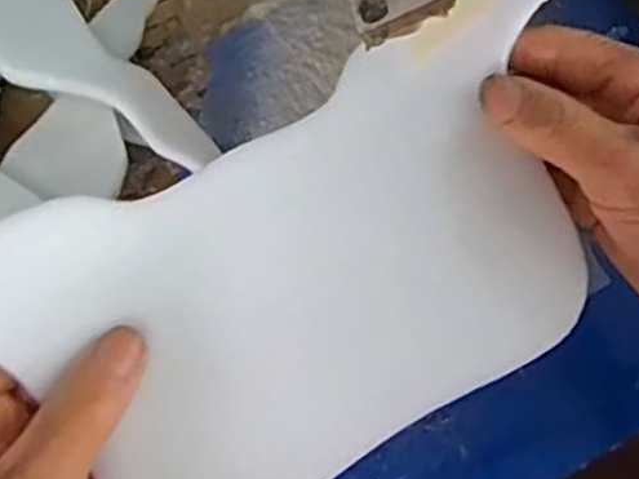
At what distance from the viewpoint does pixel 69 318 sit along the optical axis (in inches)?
12.04

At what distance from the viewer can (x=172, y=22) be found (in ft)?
1.84

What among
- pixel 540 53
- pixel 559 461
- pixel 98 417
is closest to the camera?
pixel 98 417

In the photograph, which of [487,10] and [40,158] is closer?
[487,10]

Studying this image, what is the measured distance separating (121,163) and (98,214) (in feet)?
0.69

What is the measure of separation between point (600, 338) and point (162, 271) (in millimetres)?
269

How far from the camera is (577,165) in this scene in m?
0.30

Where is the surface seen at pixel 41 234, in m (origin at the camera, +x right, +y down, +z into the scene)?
(-0.092, -0.002, 0.302)

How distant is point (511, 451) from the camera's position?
470mm

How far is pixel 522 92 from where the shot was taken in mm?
310

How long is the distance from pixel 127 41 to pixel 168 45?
0.092ft

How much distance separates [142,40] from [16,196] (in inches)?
5.22

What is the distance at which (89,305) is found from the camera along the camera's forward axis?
307 mm

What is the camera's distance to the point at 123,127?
0.51m

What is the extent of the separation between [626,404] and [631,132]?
227 mm

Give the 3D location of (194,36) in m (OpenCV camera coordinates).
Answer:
(-0.078, -0.128, 0.557)

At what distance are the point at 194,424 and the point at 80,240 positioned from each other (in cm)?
7.5

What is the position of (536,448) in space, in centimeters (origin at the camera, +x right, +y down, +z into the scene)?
(12.0, 11.6, 47.0)

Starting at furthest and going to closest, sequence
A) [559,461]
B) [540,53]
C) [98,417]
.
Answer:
[559,461] → [540,53] → [98,417]

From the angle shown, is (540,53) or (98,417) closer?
(98,417)

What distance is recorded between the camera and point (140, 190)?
0.53m

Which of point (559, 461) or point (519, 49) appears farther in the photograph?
point (559, 461)

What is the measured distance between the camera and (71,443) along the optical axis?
28.3 cm
